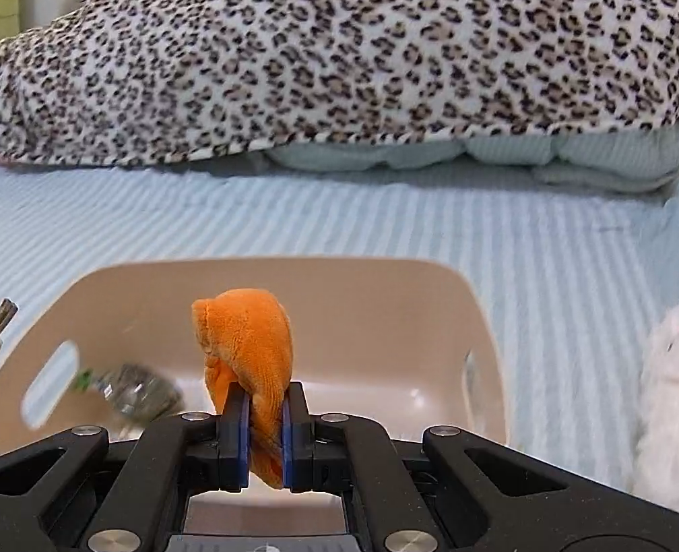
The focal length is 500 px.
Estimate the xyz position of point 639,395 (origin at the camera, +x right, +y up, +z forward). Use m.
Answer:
(0.257, -0.098, 0.363)

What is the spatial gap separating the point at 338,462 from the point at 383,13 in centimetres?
62.6

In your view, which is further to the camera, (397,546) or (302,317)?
(302,317)

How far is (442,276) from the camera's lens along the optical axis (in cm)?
33.7

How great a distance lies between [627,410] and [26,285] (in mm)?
630

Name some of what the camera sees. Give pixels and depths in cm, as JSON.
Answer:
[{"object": "orange cloth", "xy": [249, 354], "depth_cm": 12.1}, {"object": "leopard blanket", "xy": [370, 37], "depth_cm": 59.8}]

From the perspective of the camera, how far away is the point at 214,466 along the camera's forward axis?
8.7cm

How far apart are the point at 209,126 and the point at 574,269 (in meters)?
0.534

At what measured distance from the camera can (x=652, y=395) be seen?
29.6 centimetres

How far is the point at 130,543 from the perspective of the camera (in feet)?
0.175

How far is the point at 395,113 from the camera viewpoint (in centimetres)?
64.5

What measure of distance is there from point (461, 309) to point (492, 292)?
17.7 cm

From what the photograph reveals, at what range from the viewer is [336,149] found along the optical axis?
704 mm

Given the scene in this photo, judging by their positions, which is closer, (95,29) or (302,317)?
(302,317)

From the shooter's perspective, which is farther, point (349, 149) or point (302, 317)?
point (349, 149)

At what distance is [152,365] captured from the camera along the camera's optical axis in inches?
15.65

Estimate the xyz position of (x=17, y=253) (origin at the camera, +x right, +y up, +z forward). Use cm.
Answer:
(-42.5, 3.1, 56.9)

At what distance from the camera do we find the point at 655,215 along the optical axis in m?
0.599
